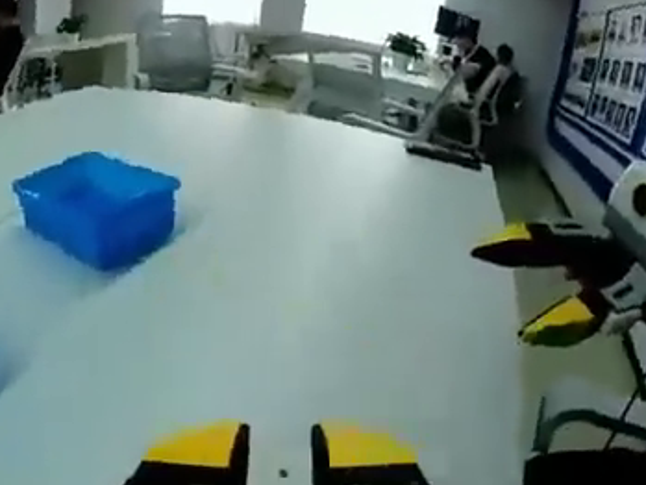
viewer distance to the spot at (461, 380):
0.28 m
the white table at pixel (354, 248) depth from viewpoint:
0.42 m
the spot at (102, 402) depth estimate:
0.21 m
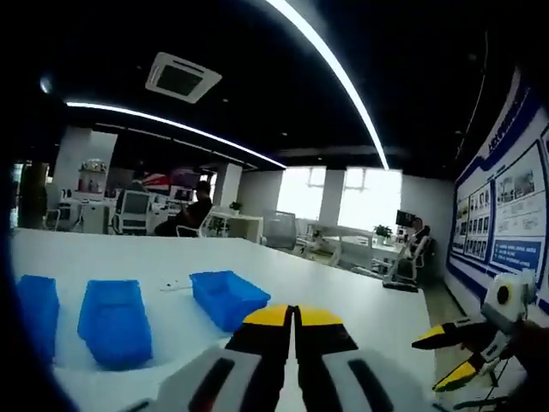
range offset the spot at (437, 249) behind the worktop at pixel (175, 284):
2.84 m
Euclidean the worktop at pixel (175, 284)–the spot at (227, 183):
5.63 m
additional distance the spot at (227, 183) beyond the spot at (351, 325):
5.22 m
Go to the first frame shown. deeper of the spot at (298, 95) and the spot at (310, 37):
The spot at (310, 37)
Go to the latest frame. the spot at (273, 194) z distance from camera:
5.71 m
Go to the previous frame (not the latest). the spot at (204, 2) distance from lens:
4.33 m
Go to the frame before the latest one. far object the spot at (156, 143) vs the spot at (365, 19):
The spot at (365, 19)
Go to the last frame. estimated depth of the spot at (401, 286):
0.61 m
